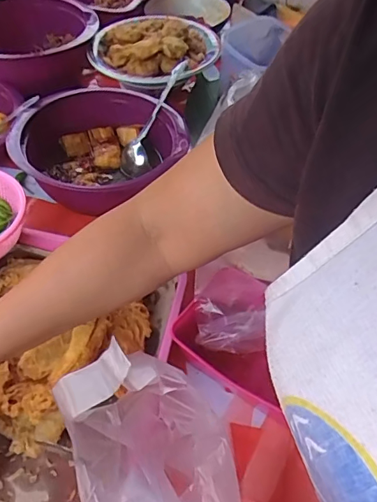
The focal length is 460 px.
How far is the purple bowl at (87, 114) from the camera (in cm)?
64.5
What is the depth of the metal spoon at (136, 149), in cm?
66.2
